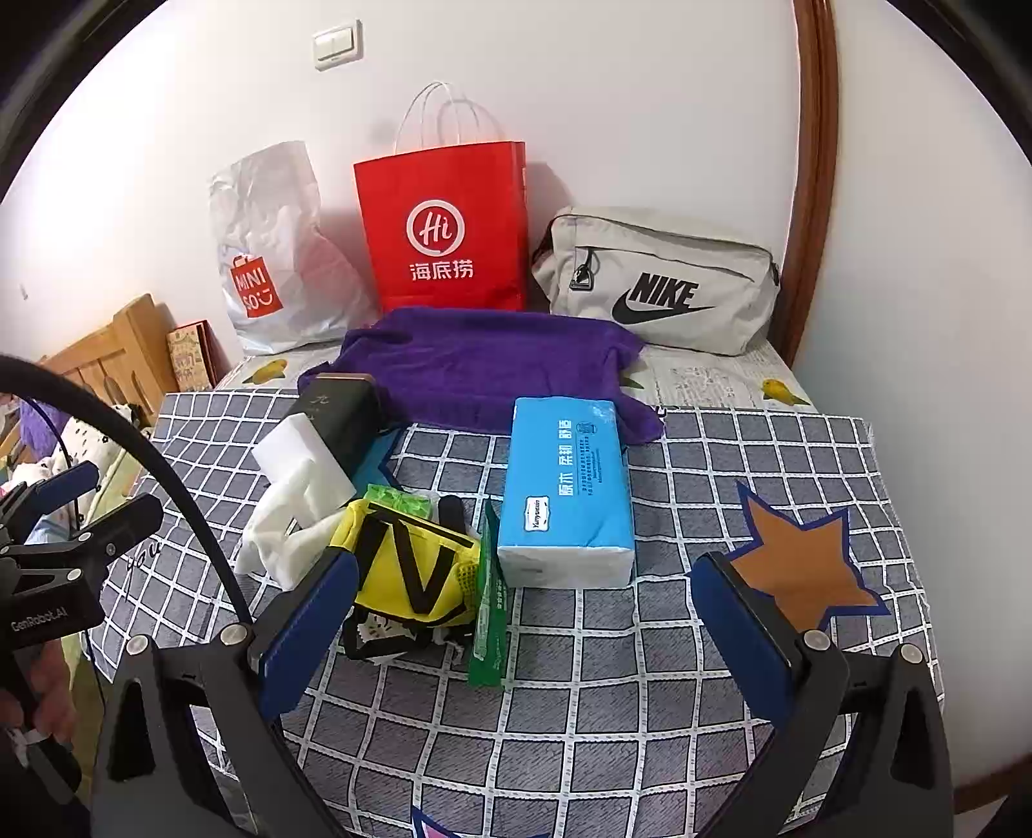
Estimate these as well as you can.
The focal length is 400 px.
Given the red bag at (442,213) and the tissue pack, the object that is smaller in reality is the tissue pack.
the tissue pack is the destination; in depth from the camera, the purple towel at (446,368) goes closer
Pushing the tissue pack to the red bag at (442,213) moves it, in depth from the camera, farther
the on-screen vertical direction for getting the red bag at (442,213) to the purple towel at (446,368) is down
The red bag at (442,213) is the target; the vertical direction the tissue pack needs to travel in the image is up.
